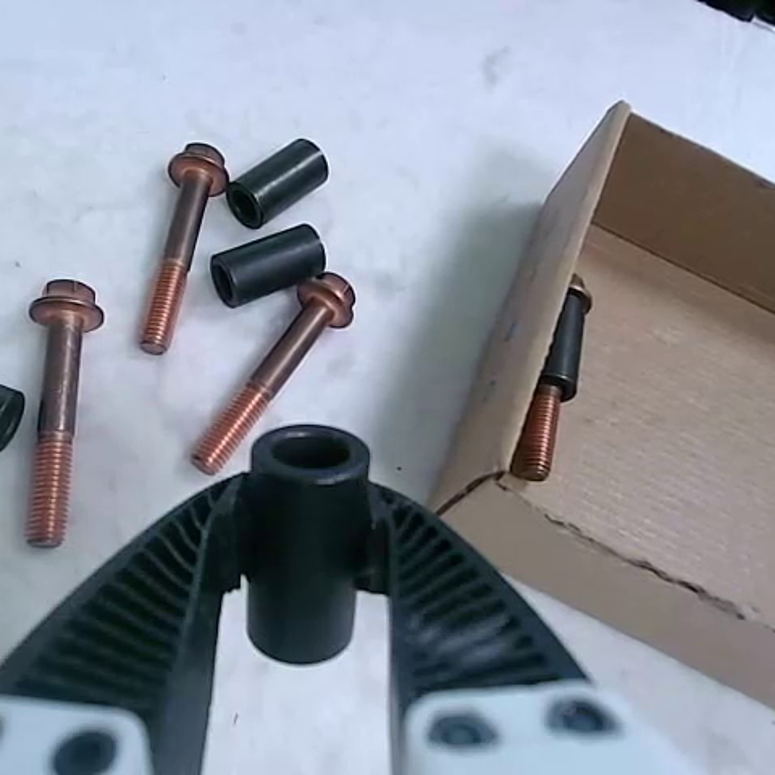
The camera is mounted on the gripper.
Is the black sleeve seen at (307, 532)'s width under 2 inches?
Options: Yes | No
Yes
